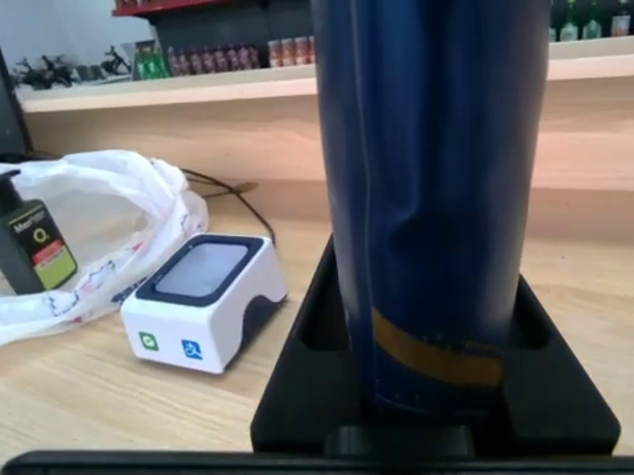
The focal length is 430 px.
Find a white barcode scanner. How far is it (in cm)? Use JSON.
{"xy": [197, 312], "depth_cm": 32.6}
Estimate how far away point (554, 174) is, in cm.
53.4
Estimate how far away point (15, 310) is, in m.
0.43
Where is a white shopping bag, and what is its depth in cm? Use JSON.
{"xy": [126, 210], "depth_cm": 61.5}
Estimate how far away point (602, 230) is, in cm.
44.6
